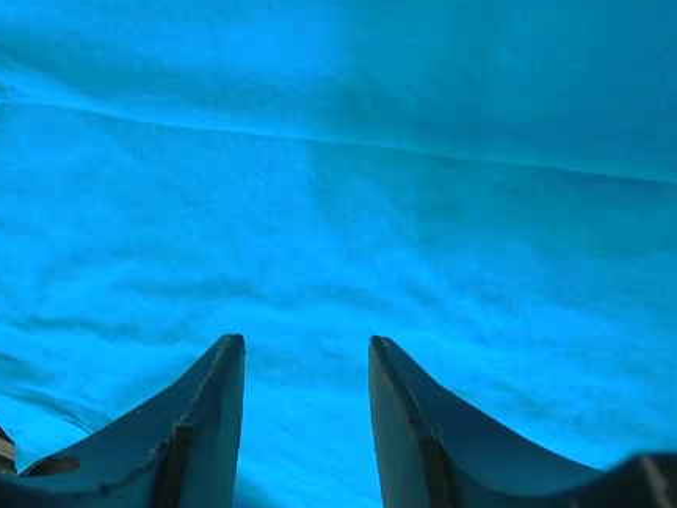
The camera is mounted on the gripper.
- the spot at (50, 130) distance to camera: 0.219 m
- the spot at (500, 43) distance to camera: 0.137 m
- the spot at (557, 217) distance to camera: 0.154 m
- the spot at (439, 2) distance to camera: 0.138 m
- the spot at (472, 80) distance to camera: 0.144 m
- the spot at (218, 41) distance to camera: 0.167 m
